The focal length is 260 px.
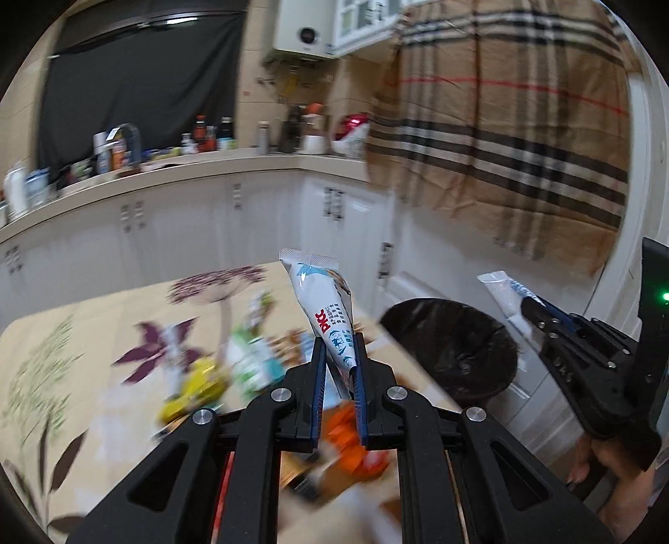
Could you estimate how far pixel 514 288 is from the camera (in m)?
0.199

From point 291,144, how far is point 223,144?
0.459 meters

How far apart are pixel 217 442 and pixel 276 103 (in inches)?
69.61

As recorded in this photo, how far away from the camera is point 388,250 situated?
0.748m

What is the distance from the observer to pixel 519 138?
312mm

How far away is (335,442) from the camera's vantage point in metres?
0.167

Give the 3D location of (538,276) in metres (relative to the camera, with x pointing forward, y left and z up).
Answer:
(0.392, -0.395, 0.009)

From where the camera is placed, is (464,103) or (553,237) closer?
(553,237)

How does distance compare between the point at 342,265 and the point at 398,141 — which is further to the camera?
the point at 342,265

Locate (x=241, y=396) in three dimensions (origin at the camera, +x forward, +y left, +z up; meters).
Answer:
(0.215, 0.093, -0.111)

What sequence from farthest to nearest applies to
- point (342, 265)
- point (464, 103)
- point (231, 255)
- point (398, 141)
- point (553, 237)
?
point (231, 255) → point (342, 265) → point (398, 141) → point (464, 103) → point (553, 237)

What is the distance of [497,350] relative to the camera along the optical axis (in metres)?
0.429

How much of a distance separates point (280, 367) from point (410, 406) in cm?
19.0

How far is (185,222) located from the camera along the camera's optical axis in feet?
3.054

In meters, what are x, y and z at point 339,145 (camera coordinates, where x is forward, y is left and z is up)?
(1.080, -0.005, 0.630)

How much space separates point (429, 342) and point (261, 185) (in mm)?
939

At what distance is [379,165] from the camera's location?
0.608 meters

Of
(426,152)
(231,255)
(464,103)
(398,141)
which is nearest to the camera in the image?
(464,103)

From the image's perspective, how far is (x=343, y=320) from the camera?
0.395 feet

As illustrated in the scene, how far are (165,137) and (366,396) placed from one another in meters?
1.722

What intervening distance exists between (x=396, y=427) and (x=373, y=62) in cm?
174.5

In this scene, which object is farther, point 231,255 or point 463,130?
point 231,255

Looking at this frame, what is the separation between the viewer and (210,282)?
38.8 centimetres
